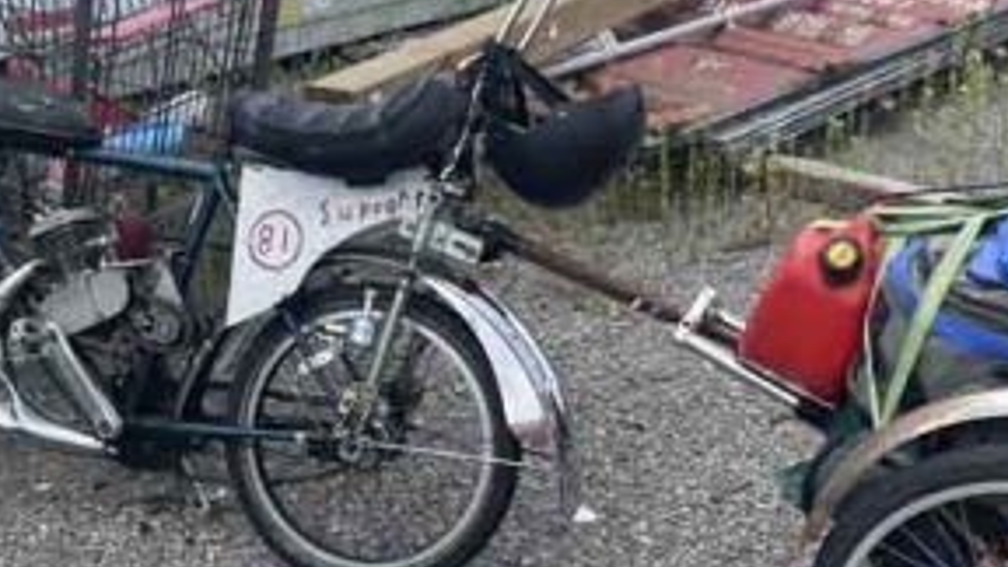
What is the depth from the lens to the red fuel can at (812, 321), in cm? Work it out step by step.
Opposite edges: (859, 215), (794, 388)
Real size across the view ≈ 29.5 cm
Size in the image = √((859 − 794)² + (388 − 215)²) = 185 px
Focal length ≈ 1580 px
Distance from the camera = focal length × real size / size in the image = 1580 × 29.5 / 185 = 251.9 cm
